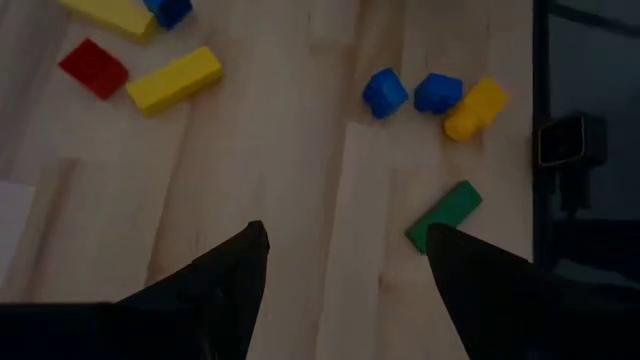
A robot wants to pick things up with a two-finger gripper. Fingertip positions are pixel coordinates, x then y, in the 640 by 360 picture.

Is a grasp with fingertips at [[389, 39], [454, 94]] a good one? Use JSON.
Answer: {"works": false, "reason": "finger_hits_object"}

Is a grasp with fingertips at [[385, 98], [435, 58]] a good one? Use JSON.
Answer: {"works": false, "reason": "slips"}

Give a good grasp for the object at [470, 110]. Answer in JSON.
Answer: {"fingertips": [[428, 133], [481, 77]]}

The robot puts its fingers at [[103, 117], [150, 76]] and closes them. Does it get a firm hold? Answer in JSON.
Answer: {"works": false, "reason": "slips"}

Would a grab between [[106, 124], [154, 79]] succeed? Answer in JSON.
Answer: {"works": false, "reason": "misses"}

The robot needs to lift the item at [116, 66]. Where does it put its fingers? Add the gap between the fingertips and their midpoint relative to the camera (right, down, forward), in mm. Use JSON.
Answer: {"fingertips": [[54, 74], [146, 74]], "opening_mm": 68, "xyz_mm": [-181, -89, 263]}

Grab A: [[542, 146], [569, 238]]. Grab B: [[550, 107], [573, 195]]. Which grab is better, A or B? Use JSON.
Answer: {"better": "B", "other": "slips"}

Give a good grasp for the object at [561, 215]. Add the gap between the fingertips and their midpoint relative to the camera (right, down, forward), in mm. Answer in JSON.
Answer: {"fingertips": [[543, 111], [603, 182]], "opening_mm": 88, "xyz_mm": [242, -35, 309]}

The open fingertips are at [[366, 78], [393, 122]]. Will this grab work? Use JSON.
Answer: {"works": true}

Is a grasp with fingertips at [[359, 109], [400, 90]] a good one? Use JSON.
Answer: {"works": true}

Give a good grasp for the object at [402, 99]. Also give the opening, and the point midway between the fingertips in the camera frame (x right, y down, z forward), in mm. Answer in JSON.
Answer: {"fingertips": [[358, 68], [401, 131]], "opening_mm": 72, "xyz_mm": [54, -77, 300]}

